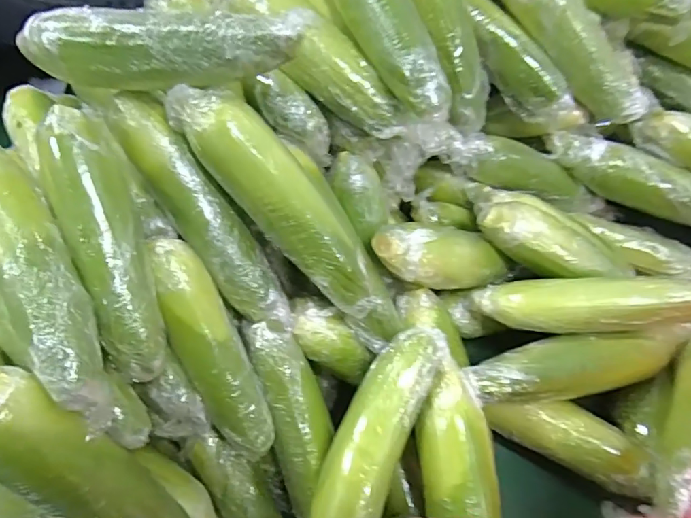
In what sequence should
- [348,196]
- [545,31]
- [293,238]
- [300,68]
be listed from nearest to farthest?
[293,238]
[300,68]
[348,196]
[545,31]

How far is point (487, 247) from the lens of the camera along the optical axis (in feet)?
1.652

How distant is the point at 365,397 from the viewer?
0.396 meters

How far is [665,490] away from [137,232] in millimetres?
456

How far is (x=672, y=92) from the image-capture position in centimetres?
63.7

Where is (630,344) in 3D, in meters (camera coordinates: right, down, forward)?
(0.268, 0.081, 0.485)

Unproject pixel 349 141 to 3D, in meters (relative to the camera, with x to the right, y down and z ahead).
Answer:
(0.003, -0.111, 0.459)

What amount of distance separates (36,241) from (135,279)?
0.068 meters

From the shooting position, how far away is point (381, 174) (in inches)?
19.47

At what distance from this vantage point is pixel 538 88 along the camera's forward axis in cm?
52.1

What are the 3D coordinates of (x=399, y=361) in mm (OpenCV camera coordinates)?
(43, 83, 398)

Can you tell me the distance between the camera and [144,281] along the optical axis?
34.5cm

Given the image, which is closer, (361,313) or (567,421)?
(361,313)

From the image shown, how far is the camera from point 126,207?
33.8 centimetres

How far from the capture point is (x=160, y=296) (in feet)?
1.193

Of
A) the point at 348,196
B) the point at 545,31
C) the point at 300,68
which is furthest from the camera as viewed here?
the point at 545,31

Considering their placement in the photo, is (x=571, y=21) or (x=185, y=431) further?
(x=571, y=21)

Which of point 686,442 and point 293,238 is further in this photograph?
point 686,442

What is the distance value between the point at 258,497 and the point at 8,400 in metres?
0.243

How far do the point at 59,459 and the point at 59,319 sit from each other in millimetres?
86

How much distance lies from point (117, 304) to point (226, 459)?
0.608 ft

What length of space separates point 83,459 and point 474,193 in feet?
1.521

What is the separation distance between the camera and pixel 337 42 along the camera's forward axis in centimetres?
41.2
